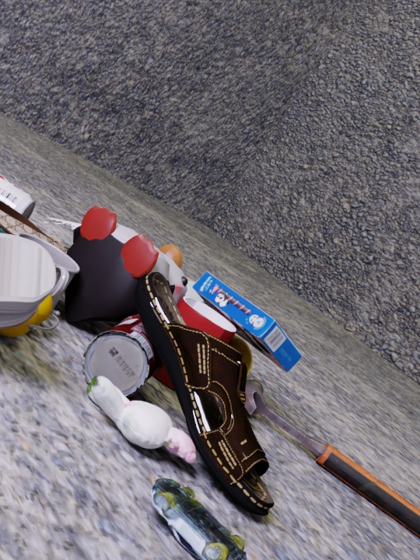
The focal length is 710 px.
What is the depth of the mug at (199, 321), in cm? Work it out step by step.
Opposite edges: (214, 309), (160, 381)
Physical size across the line of sight ~ 11.5 cm
Size in pixels = sqrt((214 - 160)**2 + (381 - 309)**2) = 90 px
Distance from the camera = focal length * physical size / size in pixels = 710 * 11.5 / 90 = 90.7 cm
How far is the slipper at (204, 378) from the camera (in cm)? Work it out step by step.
Opposite edges: (158, 272), (262, 515)
Physical size across the line of sight ~ 26.2 cm
Size in pixels = sqrt((262 - 158)**2 + (515 - 272)**2) = 264 px
Distance from the camera = focal length * physical size / size in pixels = 710 * 26.2 / 264 = 70.5 cm
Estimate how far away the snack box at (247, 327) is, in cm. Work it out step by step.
Opposite edges: (200, 276), (298, 362)
Physical size across the line of sight ~ 17.1 cm
Size in pixels = sqrt((298 - 200)**2 + (362 - 276)**2) = 130 px
Distance from the camera = focal length * physical size / size in pixels = 710 * 17.1 / 130 = 93.4 cm
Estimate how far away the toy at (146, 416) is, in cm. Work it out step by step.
Opposite edges: (87, 392), (196, 454)
Physical size across the line of sight ~ 11.5 cm
Size in pixels = sqrt((196 - 87)**2 + (454 - 392)**2) = 125 px
Distance from the camera = focal length * physical size / size in pixels = 710 * 11.5 / 125 = 65.3 cm
